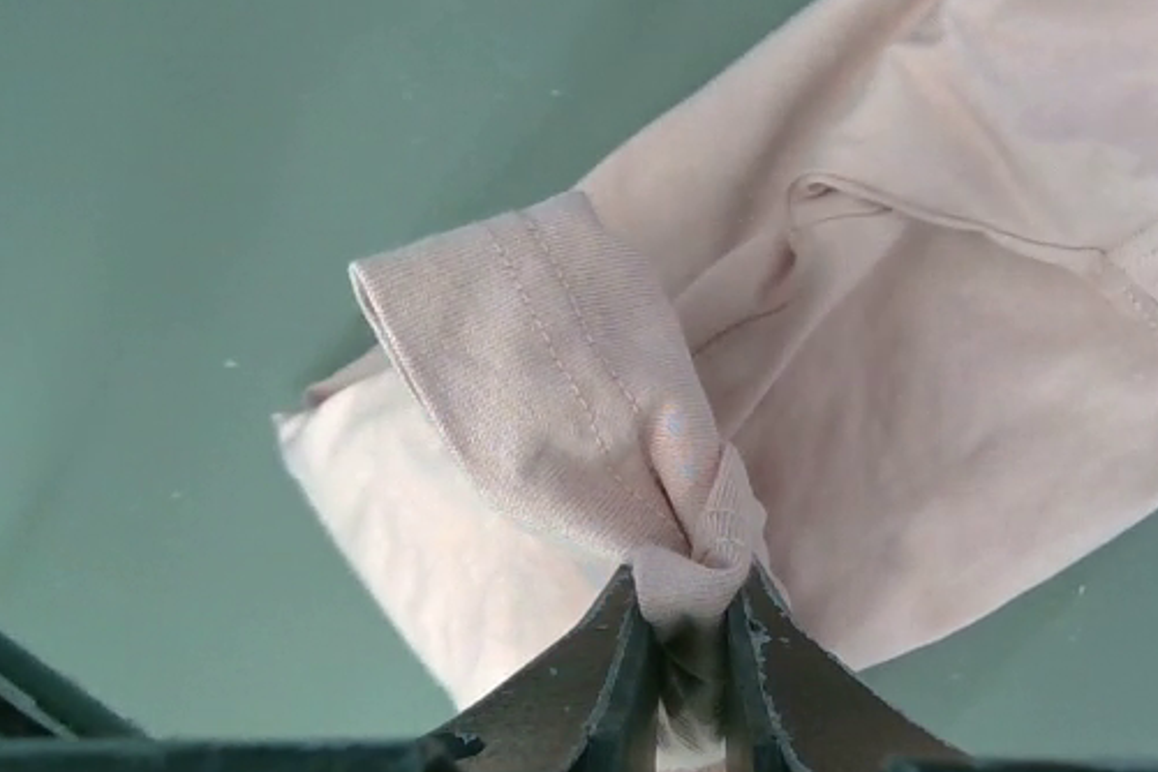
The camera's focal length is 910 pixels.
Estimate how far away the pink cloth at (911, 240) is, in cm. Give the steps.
True size ≈ 15.7 cm
Endpoints: (763, 43), (1126, 525)
Size in pixels = √((1126 − 763)² + (525 − 43)²) = 603 px
Depth = focal length × true size / size in pixels = 910 × 15.7 / 603 = 23.7 cm
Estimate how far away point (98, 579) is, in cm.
30.6
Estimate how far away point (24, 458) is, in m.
0.296
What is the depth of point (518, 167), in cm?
24.9
